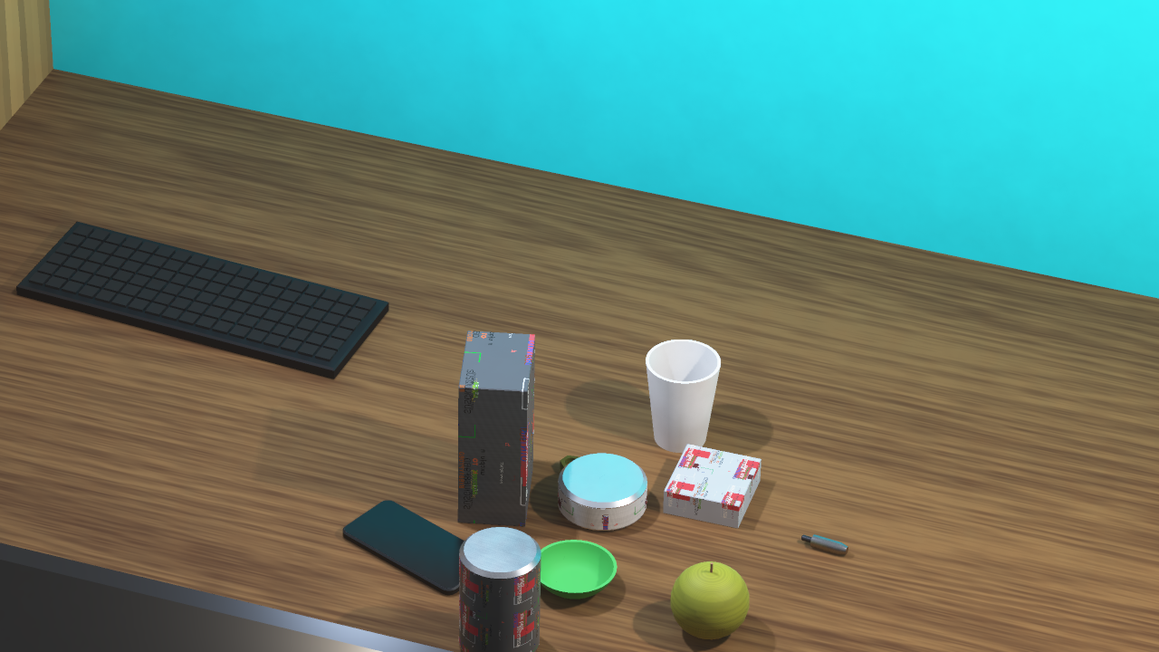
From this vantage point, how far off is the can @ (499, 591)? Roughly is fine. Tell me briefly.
Roughly 3.8 m from the viewpoint.
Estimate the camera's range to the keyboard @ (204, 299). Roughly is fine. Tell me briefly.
Close to 4.3 m.
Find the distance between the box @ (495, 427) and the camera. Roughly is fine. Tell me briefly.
Depth: 3.9 m.
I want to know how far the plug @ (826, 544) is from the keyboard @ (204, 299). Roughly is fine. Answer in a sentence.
That's roughly 0.7 m.
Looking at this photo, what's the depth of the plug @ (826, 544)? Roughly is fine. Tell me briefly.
Roughly 4.0 m.
